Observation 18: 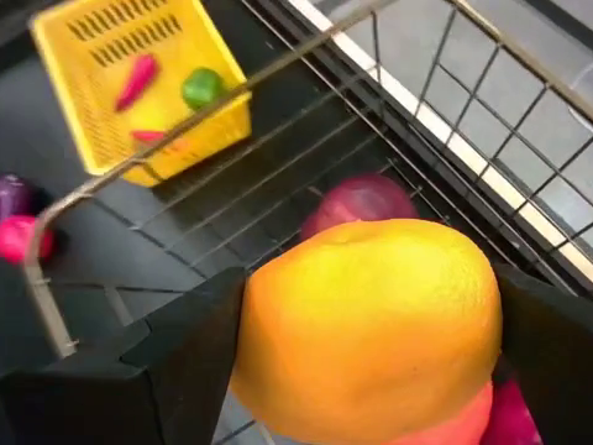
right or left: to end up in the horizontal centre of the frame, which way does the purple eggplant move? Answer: right
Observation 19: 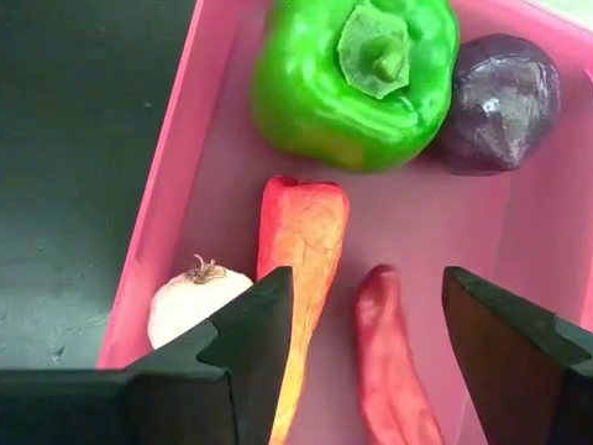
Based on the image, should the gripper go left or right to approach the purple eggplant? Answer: right
